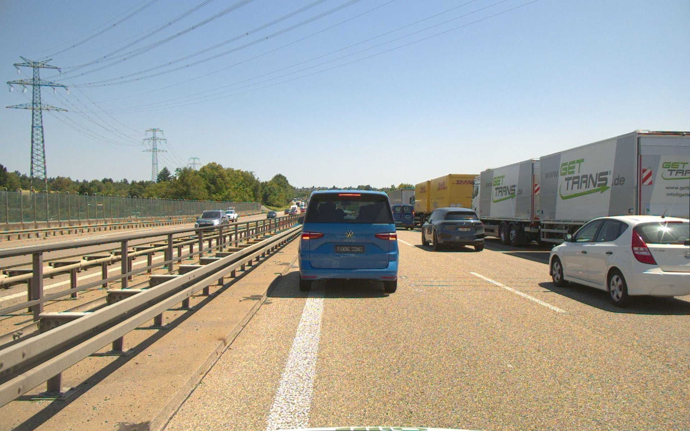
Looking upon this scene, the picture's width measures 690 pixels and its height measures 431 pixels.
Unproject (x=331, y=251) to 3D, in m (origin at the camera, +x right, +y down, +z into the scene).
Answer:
(-0.34, 0.68, 10.37)

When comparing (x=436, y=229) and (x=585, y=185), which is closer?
(x=585, y=185)

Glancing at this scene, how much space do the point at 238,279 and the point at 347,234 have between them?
3.09 meters

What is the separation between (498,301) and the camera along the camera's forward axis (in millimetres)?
10037

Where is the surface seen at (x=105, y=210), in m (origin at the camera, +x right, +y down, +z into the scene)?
(-25.46, -0.19, 60.20)

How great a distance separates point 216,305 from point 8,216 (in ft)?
133

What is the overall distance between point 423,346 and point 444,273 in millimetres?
8060

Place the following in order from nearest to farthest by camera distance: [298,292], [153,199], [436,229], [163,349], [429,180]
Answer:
1. [163,349]
2. [298,292]
3. [436,229]
4. [429,180]
5. [153,199]

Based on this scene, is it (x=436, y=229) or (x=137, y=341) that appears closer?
(x=137, y=341)

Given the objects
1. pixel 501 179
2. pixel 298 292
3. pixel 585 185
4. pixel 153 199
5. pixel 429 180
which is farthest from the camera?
pixel 153 199

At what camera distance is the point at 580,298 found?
10520 millimetres

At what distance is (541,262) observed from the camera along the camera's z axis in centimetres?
1823

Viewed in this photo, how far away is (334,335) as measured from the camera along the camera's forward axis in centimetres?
726

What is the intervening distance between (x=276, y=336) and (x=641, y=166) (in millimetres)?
12294

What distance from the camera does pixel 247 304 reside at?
9.05 m

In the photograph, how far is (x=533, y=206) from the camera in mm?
23716

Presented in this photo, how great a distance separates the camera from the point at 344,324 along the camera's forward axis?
7.90 metres

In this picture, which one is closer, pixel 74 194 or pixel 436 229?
pixel 436 229

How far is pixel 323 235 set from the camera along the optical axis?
1032 centimetres

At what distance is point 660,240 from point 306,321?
5818 millimetres

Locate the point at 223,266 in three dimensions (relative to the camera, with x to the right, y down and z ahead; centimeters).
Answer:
(-207, 85, 944)

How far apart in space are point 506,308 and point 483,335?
2.18 m

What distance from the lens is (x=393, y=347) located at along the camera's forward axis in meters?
6.59
